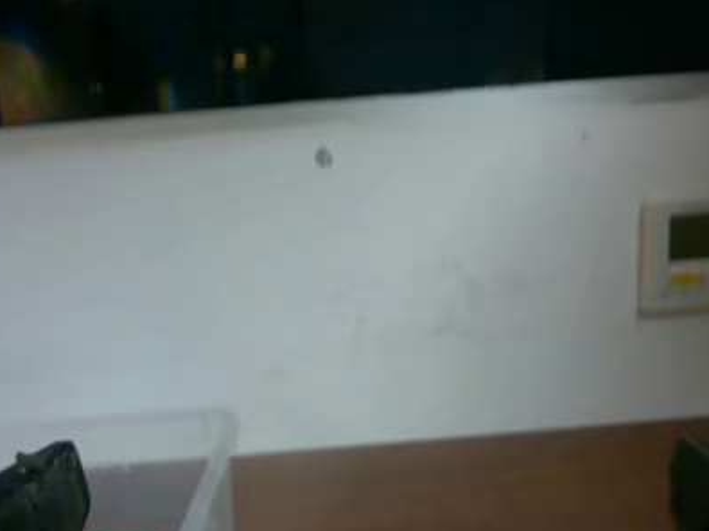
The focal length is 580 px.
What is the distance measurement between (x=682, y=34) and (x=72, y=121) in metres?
0.636

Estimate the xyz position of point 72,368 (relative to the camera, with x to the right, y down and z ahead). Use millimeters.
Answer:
(-315, 115, 655)

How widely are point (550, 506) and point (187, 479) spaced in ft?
1.073

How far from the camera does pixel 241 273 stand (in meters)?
0.635

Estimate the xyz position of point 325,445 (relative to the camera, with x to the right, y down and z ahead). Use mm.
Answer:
(-33, 208, 676)

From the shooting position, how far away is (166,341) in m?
0.650

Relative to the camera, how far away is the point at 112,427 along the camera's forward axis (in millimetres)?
473

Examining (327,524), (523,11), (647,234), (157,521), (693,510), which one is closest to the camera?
(693,510)

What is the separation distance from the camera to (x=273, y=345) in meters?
0.652

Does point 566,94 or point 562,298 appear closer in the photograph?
point 566,94

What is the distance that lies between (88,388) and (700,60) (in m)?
0.752

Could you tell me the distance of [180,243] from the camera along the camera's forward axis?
0.628m

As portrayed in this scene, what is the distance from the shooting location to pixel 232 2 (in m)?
0.580

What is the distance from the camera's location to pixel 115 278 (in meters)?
0.635

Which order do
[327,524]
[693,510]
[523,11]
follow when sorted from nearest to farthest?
[693,510]
[327,524]
[523,11]

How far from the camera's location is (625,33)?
23.14 inches

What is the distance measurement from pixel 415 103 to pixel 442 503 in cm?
39.8

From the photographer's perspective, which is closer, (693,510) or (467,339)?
(693,510)

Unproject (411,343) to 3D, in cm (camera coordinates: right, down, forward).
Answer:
(6.5, 8.7, 65.2)

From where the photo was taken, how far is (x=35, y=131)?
60.3 centimetres

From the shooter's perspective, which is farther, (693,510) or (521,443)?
(521,443)

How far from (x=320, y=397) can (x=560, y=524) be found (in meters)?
0.280

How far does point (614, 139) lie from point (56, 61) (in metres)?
0.582
